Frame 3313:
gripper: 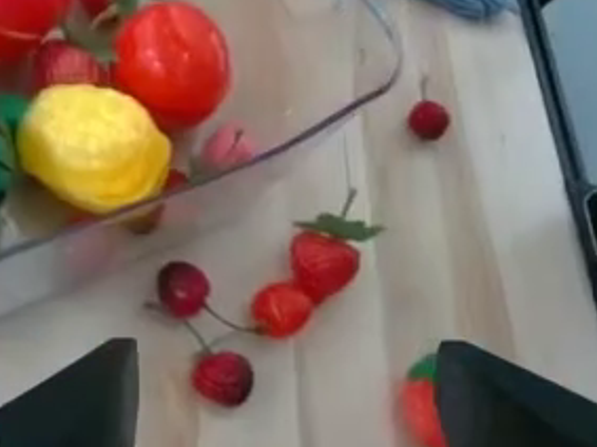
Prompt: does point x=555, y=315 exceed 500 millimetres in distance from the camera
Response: no

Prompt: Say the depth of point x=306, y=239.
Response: 300 millimetres

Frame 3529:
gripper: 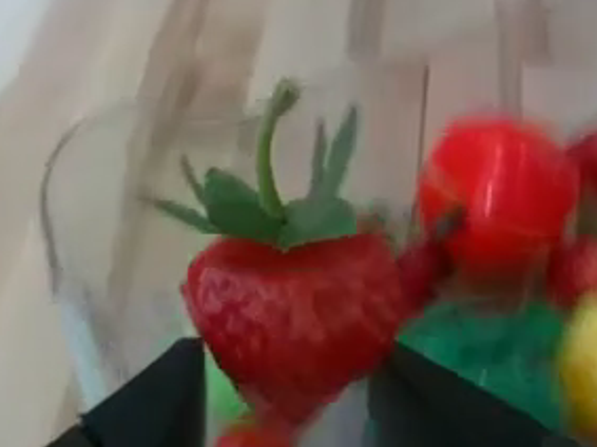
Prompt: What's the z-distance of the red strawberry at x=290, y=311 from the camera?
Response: 95 millimetres

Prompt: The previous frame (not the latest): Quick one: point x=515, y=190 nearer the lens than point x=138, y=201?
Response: no

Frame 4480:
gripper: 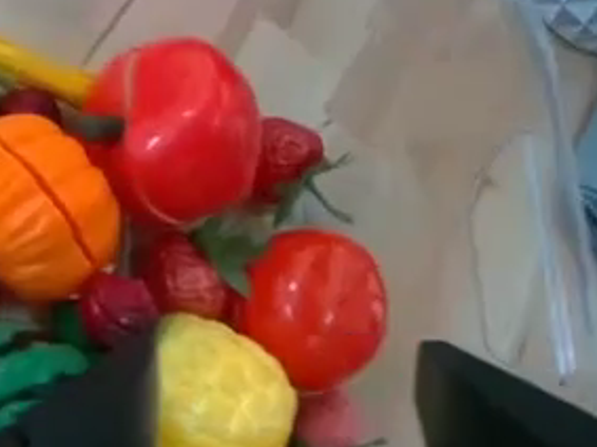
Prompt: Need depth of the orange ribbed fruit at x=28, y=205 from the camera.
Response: 165 millimetres

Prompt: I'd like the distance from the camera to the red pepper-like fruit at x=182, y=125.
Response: 192 millimetres

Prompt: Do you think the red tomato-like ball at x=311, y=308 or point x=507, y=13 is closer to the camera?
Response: the red tomato-like ball at x=311, y=308

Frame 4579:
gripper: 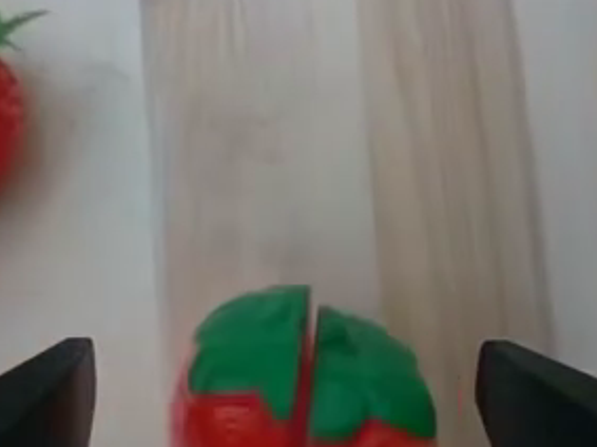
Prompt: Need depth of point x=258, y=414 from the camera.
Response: 98 millimetres

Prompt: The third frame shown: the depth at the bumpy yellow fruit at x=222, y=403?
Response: 186 millimetres

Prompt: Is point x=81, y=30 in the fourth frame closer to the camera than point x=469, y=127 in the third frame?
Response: yes

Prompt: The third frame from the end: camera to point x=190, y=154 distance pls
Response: 328 millimetres

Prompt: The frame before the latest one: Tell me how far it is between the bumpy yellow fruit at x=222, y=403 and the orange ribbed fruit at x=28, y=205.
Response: 75 millimetres

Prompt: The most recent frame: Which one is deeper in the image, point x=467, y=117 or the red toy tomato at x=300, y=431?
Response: point x=467, y=117

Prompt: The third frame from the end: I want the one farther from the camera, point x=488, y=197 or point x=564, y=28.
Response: point x=564, y=28

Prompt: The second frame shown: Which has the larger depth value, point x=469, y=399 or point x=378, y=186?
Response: point x=378, y=186

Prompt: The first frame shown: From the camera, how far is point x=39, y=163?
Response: 246 millimetres

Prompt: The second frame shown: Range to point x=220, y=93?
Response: 349 millimetres

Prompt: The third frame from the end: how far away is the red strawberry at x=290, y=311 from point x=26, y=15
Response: 361 millimetres

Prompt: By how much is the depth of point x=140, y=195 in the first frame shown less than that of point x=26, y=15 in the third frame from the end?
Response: 131 millimetres

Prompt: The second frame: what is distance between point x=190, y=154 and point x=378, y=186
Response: 90 millimetres

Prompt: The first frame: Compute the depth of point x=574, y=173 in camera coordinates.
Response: 433 millimetres

